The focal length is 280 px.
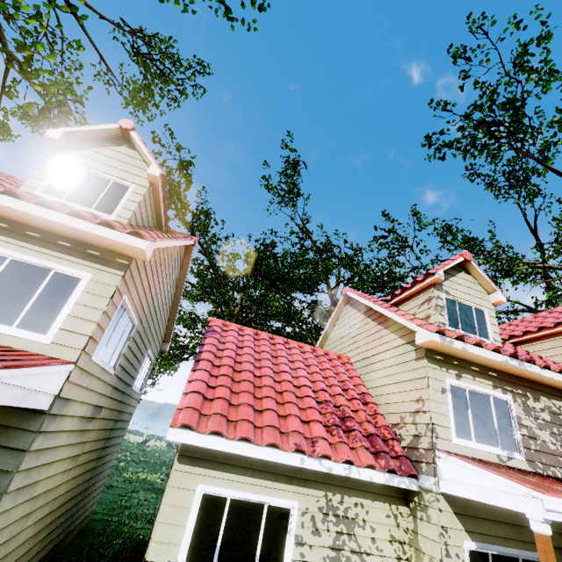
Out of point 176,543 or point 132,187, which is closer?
point 176,543

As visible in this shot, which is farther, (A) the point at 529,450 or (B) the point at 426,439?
(A) the point at 529,450

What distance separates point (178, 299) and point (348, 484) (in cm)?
901

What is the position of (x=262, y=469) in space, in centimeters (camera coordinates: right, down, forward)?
(-38, 375, 560)

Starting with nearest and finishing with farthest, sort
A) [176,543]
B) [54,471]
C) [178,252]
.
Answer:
[176,543]
[54,471]
[178,252]

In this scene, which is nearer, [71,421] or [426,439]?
[71,421]

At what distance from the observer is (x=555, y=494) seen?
4.02 m

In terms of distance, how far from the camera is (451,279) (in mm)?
8367

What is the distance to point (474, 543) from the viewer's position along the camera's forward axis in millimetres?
5324

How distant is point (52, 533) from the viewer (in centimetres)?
623

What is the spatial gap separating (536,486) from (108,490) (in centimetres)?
1709

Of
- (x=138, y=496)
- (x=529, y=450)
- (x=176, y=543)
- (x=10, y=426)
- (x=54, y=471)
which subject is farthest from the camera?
(x=138, y=496)

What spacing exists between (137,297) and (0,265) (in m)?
2.48

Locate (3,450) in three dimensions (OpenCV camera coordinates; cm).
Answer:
(-395, 242, 399)

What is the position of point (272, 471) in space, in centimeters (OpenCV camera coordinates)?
(-17, 381, 564)

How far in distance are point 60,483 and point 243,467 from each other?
12.4 feet

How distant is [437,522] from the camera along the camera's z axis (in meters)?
5.32

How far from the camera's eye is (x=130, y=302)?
6.48m

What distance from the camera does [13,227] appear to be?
17.5ft

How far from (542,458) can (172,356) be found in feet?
69.0

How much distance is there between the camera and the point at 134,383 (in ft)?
32.6

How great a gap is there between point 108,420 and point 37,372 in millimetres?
5253

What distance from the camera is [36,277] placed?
513 cm
